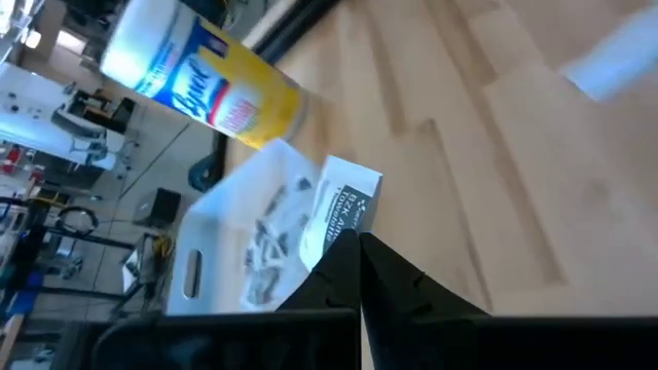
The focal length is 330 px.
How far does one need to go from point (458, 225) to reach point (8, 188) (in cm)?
577.8

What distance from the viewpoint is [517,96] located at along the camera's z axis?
23.8cm

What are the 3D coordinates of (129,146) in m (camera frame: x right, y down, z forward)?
(-3.078, -0.633, 5.016)

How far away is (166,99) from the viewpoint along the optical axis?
0.36 m

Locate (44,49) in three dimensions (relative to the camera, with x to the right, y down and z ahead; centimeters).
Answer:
(-383.0, -184.5, 439.6)

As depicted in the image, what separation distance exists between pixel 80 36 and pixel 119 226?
8.681ft

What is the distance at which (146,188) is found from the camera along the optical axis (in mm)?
3749

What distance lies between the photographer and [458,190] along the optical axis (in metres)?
0.25

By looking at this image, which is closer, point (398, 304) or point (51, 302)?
point (398, 304)

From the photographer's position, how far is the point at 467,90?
271mm

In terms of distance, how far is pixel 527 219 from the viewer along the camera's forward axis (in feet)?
0.68

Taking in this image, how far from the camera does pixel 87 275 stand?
3.70 meters

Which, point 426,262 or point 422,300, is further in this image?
point 426,262

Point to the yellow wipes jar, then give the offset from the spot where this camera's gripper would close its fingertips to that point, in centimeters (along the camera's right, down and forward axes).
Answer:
(200, 77), offset (-14.8, -13.6, 24.1)

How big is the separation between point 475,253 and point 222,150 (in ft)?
1.53

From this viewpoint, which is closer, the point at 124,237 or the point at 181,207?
the point at 181,207

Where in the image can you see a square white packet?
[344,206]

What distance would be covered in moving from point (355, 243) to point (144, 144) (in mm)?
5041

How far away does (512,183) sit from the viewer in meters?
0.22
